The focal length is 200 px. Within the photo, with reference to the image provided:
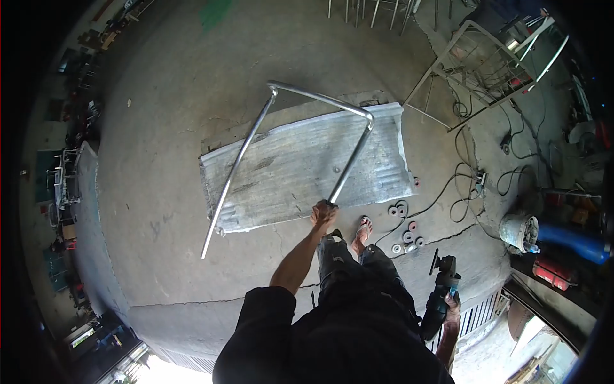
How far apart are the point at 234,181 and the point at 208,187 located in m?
0.150

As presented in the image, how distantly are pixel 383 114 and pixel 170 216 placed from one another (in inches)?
77.20

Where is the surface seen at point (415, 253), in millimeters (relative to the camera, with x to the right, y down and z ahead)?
(759, 369, 1345)

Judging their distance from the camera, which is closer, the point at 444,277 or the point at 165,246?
the point at 444,277

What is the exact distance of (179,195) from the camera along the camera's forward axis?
148.7 centimetres

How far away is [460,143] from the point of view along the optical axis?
1.249 metres

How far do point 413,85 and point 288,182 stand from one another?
1.299m

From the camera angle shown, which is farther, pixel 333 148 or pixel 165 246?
pixel 165 246

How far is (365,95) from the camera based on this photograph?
0.694 metres

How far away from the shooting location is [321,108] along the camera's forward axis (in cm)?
71.4

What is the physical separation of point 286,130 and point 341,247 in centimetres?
51.7

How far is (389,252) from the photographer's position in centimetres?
136.5

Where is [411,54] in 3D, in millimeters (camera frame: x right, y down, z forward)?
(795, -1269, 1137)

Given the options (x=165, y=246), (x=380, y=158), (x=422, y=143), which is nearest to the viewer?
(x=380, y=158)

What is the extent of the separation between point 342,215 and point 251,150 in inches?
32.51

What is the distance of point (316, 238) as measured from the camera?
55.8cm

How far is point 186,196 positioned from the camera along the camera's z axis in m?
1.490

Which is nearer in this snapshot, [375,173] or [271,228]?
[375,173]

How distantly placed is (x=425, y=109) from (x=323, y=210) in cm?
126.7

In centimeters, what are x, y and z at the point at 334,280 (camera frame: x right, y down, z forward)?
(5.2, 22.8, 56.4)

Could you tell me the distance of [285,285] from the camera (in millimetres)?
395

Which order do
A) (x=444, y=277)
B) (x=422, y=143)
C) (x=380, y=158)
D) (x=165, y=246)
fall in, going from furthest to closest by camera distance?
(x=165, y=246), (x=422, y=143), (x=380, y=158), (x=444, y=277)

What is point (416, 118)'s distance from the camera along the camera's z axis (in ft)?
4.042
